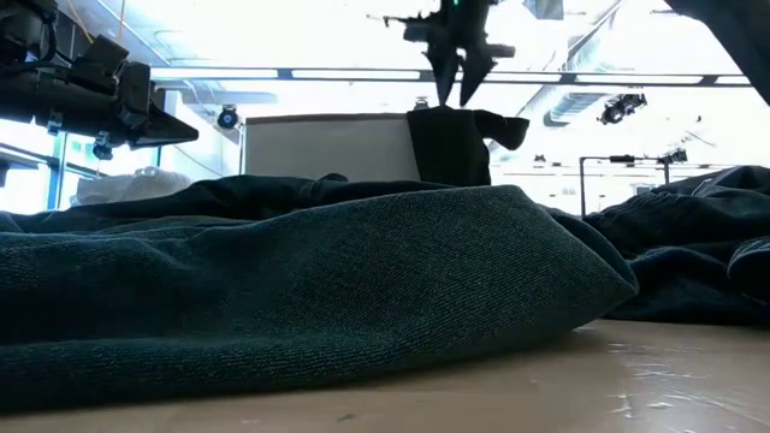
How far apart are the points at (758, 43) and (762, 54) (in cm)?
1.2
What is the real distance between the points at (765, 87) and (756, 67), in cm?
2.3
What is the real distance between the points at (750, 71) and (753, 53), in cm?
2.4
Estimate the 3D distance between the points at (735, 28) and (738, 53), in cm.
2.9
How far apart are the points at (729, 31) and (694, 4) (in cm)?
5.0
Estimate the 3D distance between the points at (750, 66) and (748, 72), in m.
0.008
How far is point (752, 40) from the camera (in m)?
0.40
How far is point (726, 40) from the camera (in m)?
0.43
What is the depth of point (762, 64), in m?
0.40
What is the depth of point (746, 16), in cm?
40.1
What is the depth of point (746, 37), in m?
0.40
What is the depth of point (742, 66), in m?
0.42
